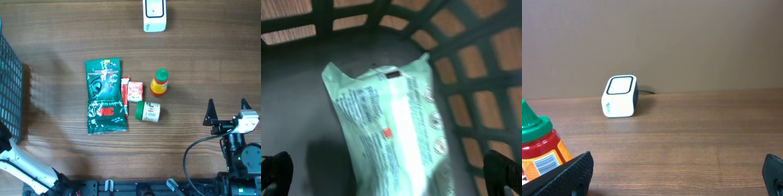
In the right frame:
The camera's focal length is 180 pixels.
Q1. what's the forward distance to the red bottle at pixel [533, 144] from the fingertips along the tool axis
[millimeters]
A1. 88 mm or so.

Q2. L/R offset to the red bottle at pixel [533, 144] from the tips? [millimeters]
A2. Best guess: 168 mm to the left.

